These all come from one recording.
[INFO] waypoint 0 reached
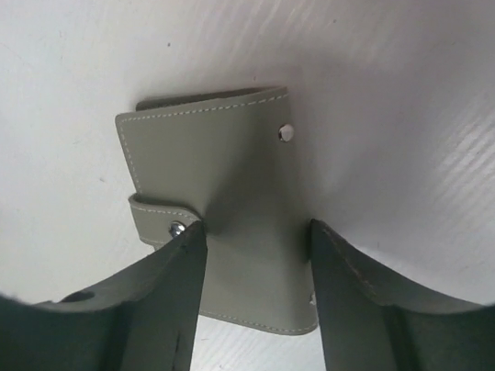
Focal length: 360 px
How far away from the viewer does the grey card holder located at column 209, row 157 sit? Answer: 138 mm.
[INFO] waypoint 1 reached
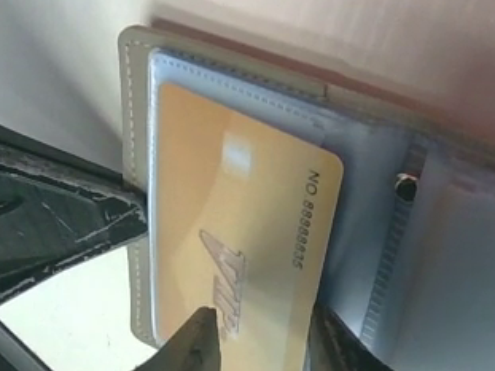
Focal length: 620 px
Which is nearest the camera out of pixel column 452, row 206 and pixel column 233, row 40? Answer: Pixel column 452, row 206.
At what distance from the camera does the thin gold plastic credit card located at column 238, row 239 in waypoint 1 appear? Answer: 162 mm.
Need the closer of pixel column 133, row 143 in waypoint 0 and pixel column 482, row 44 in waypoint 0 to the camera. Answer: Pixel column 482, row 44 in waypoint 0.
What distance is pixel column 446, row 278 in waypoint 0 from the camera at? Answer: 137 mm.
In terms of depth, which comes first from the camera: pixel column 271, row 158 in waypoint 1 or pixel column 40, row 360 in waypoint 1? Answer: Pixel column 271, row 158 in waypoint 1.
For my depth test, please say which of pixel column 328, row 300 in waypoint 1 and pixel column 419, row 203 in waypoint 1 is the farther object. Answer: Pixel column 328, row 300 in waypoint 1.
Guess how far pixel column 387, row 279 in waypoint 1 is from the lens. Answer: 138 mm.
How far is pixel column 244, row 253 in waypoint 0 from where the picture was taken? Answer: 149 mm.
